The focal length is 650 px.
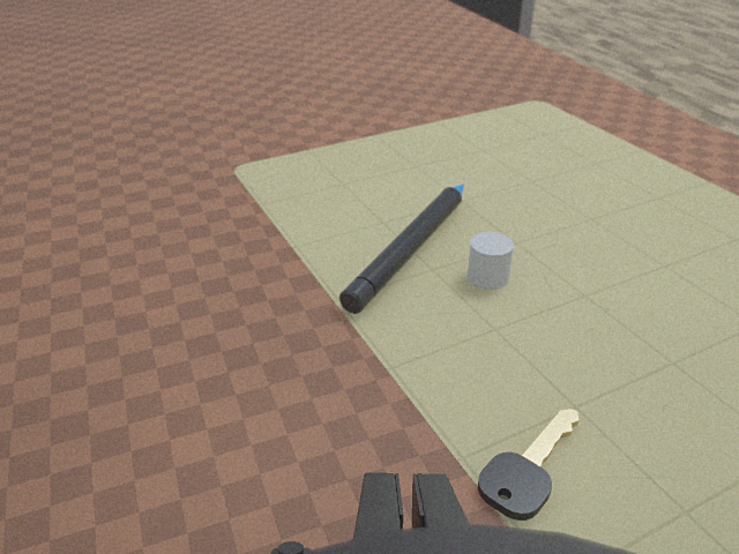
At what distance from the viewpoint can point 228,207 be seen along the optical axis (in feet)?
1.103

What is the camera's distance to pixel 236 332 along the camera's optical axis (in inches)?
10.04

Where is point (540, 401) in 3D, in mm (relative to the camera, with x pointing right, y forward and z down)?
(59, 224, 43)

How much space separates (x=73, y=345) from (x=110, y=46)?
0.409 m

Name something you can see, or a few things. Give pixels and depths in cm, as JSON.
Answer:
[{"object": "cap", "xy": [490, 260], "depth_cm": 26.7}, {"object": "key", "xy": [524, 472], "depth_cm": 19.5}, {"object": "marker", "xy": [400, 251], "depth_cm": 28.2}]

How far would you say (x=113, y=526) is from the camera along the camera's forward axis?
7.33 inches

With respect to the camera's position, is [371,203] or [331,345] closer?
[331,345]

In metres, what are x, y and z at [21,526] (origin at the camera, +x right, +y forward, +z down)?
(-0.100, 0.186, 0.072)

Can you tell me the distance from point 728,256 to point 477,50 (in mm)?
323

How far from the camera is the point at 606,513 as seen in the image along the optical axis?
0.188 meters

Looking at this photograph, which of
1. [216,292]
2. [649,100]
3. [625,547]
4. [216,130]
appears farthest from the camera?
[649,100]

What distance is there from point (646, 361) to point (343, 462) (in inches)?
4.66

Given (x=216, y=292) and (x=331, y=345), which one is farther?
(x=216, y=292)

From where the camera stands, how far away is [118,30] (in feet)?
2.009

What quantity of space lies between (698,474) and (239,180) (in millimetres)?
262

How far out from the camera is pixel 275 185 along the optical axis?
0.355m

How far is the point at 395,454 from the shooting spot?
206 millimetres

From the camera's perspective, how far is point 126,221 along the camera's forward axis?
0.326 meters
